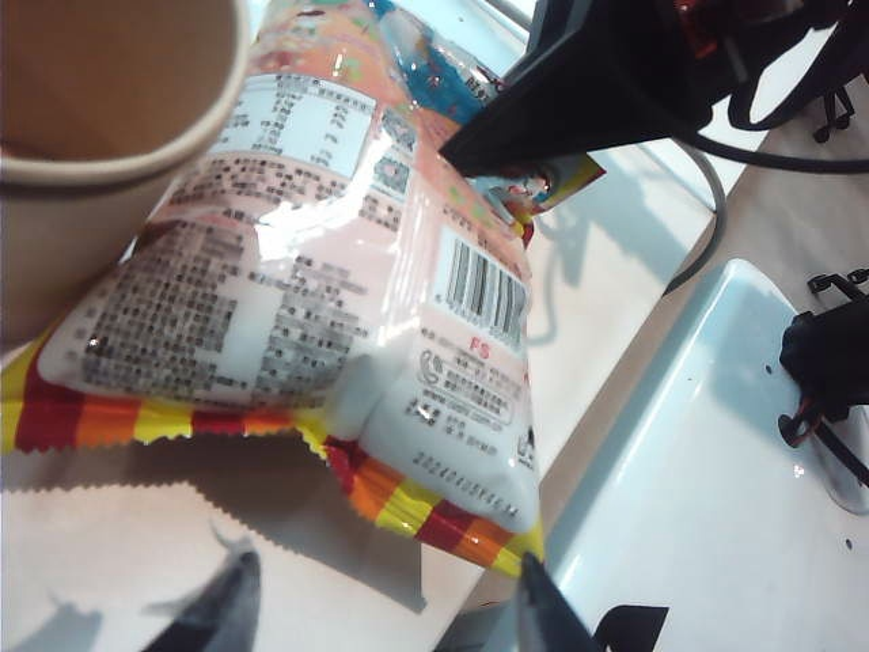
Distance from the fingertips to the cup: 12 centimeters.
